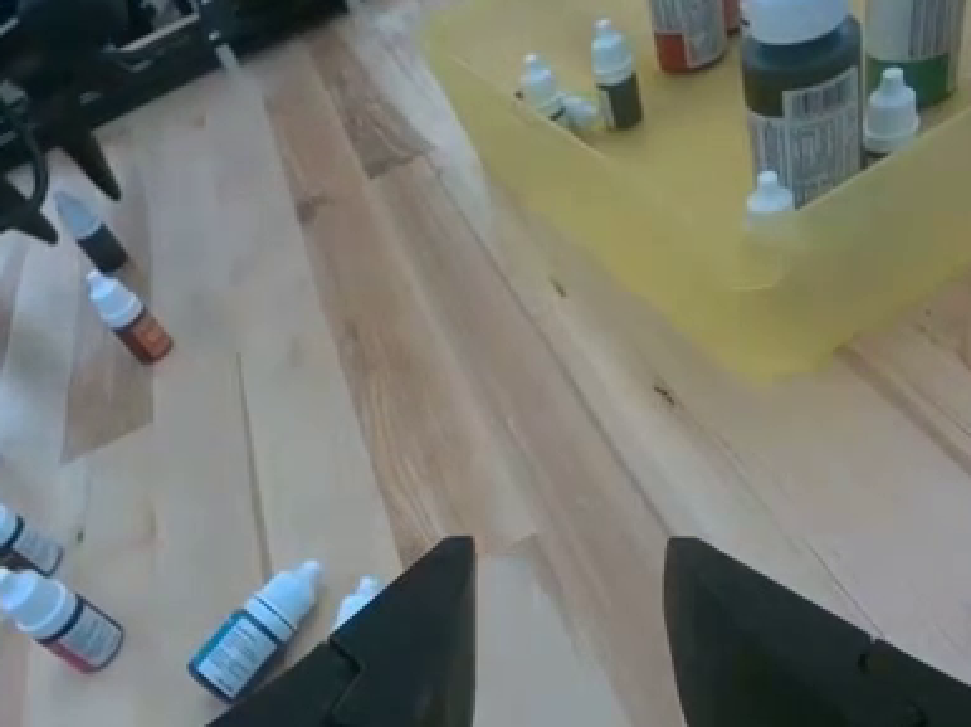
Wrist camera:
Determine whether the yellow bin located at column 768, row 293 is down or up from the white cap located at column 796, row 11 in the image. down
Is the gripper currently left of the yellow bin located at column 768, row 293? yes
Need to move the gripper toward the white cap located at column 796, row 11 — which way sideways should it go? right
